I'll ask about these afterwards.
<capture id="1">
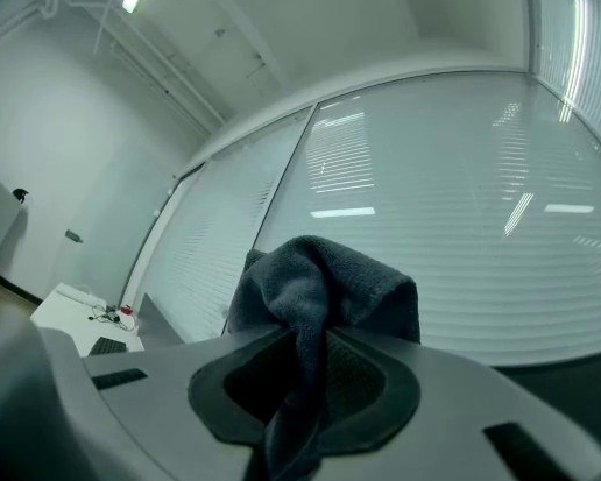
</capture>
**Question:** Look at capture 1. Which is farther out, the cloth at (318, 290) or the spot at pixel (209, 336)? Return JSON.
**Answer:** {"answer": "spot at pixel (209, 336)"}

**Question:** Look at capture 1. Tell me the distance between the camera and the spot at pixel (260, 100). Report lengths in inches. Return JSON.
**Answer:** {"answer_in": 78.2}

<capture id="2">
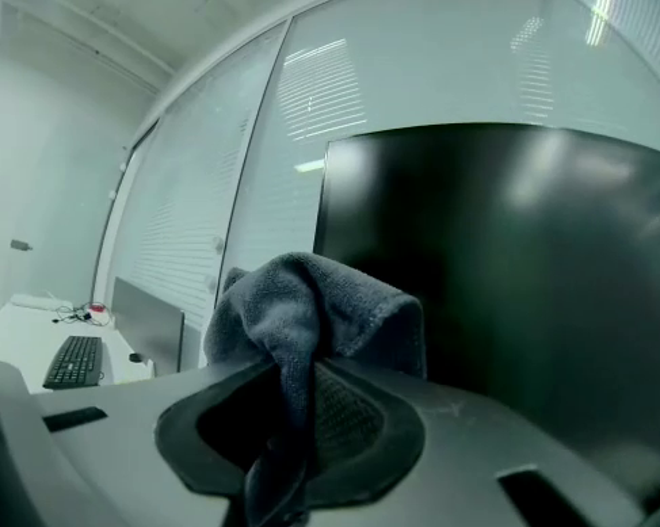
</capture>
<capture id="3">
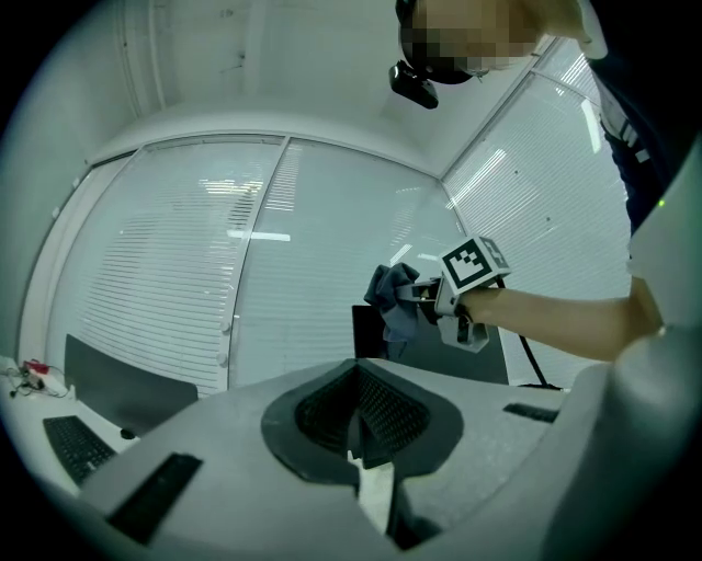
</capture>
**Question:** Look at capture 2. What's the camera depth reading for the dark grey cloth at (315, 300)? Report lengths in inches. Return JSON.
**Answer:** {"answer_in": 4.0}

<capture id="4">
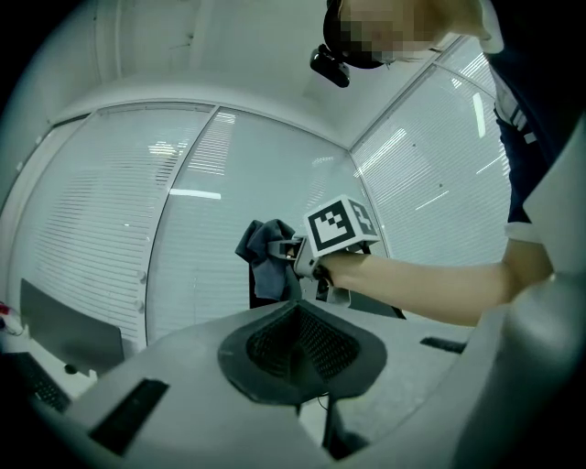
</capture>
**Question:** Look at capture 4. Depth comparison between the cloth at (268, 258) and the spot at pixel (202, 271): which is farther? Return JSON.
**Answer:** {"answer": "spot at pixel (202, 271)"}

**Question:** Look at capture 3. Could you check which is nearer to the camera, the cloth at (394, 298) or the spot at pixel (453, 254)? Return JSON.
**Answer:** {"answer": "spot at pixel (453, 254)"}

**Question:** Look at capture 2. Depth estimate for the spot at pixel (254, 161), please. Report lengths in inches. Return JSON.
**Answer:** {"answer_in": 19.0}

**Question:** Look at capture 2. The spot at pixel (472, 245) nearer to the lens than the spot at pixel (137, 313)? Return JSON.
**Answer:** {"answer": true}

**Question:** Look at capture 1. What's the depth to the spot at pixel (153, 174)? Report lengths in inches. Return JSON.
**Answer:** {"answer_in": 80.1}

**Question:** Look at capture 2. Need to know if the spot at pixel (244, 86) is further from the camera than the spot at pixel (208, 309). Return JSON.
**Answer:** {"answer": true}

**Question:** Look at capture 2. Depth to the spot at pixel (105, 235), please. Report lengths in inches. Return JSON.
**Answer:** {"answer_in": 52.7}

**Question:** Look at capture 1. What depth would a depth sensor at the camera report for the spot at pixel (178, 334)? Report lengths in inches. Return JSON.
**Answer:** {"answer_in": 22.8}

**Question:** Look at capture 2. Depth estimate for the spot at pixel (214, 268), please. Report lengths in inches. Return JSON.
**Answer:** {"answer_in": 17.4}

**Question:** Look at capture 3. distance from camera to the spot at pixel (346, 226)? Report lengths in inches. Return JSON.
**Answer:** {"answer_in": 28.8}

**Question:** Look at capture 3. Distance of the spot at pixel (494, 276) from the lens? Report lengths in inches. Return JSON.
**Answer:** {"answer_in": 6.5}

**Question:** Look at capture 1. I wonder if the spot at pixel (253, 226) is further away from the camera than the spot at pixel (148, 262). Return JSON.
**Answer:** {"answer": false}

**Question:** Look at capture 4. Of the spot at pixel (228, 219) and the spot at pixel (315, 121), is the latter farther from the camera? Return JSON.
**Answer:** {"answer": true}

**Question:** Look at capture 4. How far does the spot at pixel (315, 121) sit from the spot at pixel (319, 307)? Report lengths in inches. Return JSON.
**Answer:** {"answer_in": 67.3}

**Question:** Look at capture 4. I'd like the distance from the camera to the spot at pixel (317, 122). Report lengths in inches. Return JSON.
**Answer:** {"answer_in": 49.1}

